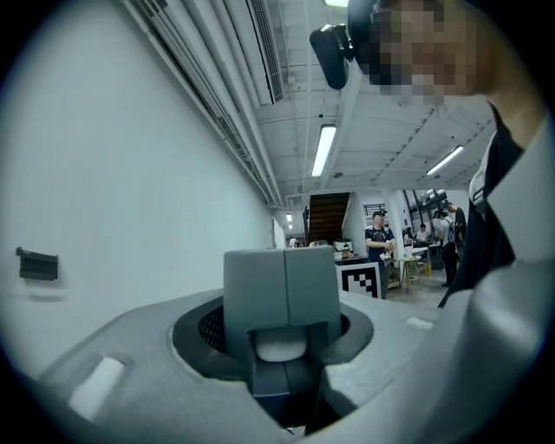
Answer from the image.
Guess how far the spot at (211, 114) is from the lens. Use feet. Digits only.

3.9

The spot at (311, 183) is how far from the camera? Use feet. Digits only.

11.1

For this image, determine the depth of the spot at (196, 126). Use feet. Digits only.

3.4

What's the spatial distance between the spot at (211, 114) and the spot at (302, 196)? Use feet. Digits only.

9.8

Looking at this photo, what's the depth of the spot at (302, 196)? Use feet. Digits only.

12.0

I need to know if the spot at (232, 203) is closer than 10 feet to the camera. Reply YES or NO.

YES

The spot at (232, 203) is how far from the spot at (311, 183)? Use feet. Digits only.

7.7

